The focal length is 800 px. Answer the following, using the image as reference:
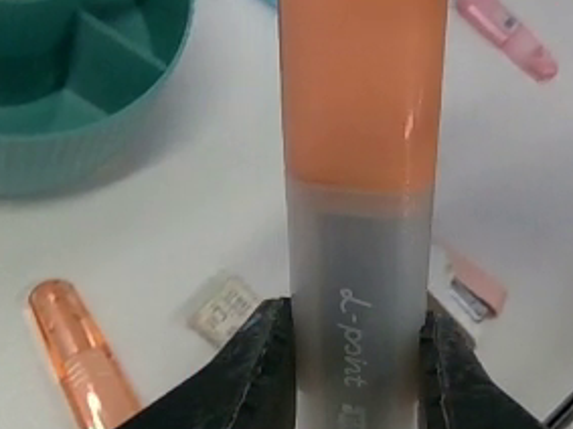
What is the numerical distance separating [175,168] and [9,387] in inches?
5.23

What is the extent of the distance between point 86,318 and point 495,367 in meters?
0.233

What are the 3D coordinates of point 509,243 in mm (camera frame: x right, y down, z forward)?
(141, 19, 489)

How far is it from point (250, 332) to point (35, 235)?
11.13 inches

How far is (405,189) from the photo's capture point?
0.116 meters

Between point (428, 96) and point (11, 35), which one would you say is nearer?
point (428, 96)

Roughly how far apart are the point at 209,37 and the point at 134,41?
2.44 inches

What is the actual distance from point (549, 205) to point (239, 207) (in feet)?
0.699

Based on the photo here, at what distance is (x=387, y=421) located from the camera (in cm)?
13.9

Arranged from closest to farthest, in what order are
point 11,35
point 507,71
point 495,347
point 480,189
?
point 11,35, point 495,347, point 480,189, point 507,71

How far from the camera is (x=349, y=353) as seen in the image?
0.131m

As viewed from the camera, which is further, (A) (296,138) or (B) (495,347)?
(B) (495,347)

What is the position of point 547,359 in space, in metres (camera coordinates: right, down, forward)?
(0.162, 0.090, 0.475)

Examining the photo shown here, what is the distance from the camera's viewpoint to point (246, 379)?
106 mm

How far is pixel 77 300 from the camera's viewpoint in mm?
381

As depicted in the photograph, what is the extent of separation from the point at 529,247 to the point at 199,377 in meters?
0.421

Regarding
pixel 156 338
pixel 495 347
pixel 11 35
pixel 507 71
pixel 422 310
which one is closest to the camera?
pixel 422 310

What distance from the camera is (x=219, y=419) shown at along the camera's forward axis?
0.092 m

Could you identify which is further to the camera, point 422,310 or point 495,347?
point 495,347

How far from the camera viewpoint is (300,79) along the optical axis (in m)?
0.111

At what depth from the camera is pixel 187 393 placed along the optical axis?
102 mm

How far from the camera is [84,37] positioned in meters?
0.340

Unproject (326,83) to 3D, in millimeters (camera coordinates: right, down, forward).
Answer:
(6, -18, 109)
